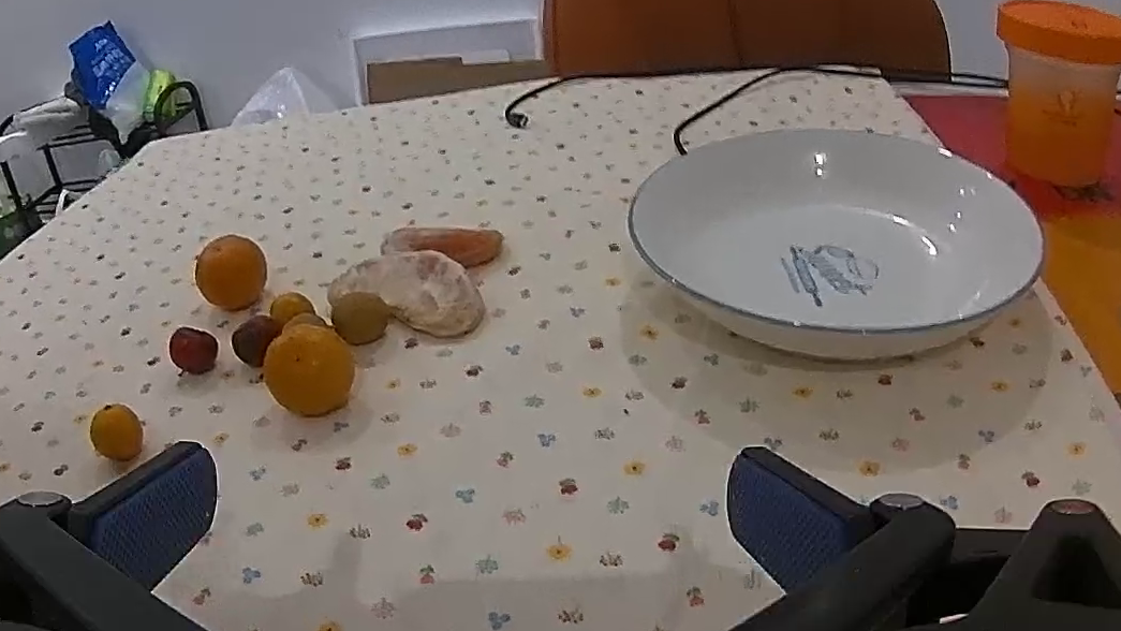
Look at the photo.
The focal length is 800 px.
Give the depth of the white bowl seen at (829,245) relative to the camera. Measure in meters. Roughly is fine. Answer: 0.39 meters.
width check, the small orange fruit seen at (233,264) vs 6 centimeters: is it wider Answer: Nope.
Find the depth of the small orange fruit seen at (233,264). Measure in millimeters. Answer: 425 millimeters.
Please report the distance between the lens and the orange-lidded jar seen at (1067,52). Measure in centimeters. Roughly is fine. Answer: 37 centimeters.
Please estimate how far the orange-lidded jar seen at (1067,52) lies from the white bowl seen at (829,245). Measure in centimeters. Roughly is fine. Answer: 21 centimeters.
